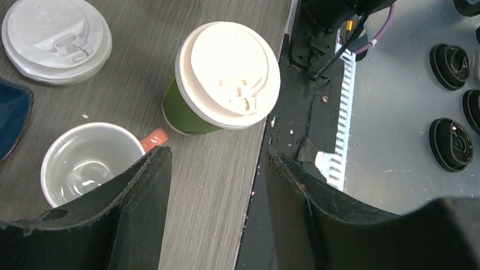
Q: whats the distance to the round white plastic sip lid at pixel (x=57, y=42) from the gripper fingers
A: About 21.4 centimeters.
Q: How far does the green cup at pixel (x=224, y=86) sit to either side of the jaws?
A: 0.4 centimeters to the right.
Q: How far to go forward till I'm level with the green cup at pixel (x=224, y=86)?
A: About 8.9 centimeters.
